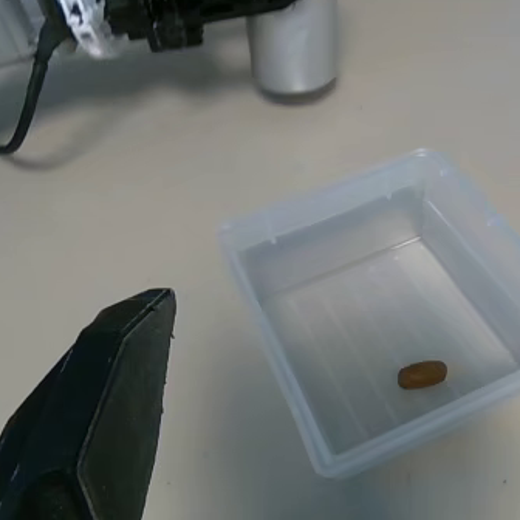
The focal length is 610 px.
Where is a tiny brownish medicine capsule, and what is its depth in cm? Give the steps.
Location: (421, 376)
Edges: (398, 375), (446, 375)
Size in the image = 446 - 398 = 48 px
Actual size ≈ 1.9 cm
Depth = focal length * actual size / size in the image = 610 * 1.9 / 48 = 24.1 cm
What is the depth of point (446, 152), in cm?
34.2
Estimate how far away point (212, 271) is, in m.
0.305
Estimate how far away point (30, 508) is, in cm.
7.9
